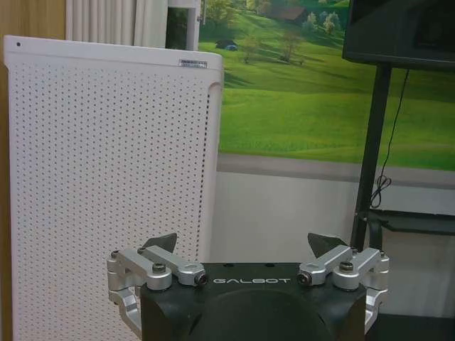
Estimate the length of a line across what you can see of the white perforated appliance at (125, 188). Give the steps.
Physical size ≈ 55.3 cm
Endpoints: (11, 188), (213, 188)
Size in the image = 213 - 11 = 202 px
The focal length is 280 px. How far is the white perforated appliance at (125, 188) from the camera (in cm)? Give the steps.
Depth = focal length * physical size / size in the image = 280 * 55.3 / 202 = 76.7 cm
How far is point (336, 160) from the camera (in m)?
1.257
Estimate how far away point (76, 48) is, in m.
0.701
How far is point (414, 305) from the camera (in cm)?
134.6
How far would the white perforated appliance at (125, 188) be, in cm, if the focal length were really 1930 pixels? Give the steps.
Depth = focal length * physical size / size in the image = 1930 * 55.3 / 202 = 528.4 cm
